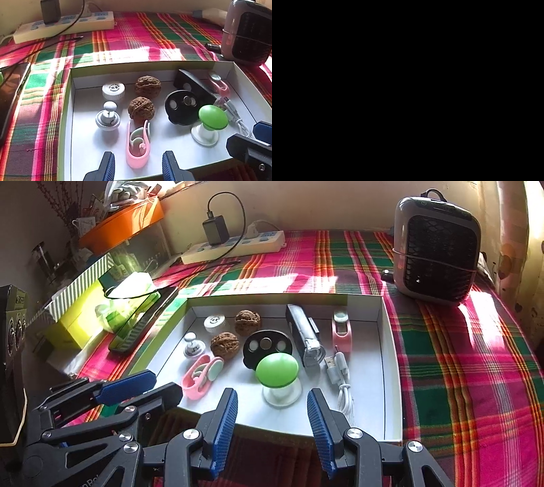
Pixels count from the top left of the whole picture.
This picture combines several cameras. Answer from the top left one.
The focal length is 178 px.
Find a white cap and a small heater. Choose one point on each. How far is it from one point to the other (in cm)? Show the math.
White cap: pixel (113, 90), depth: about 20.7 cm
Small heater: pixel (250, 31), depth: about 25.5 cm
Gap across the image: about 26.7 cm
Depth gap = 25.5 - 20.7 = 4.8 cm
Total distance = sqrt(gap across the image^2 + depth gap^2) = sqrt(26.7^2 + 4.8^2) = 27.1 cm
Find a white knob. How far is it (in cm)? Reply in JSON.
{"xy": [108, 117], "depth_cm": 17.9}
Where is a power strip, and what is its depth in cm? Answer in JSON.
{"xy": [63, 27], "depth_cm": 35.2}
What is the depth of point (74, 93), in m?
0.224
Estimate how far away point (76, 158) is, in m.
0.164
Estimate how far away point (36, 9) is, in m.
0.396
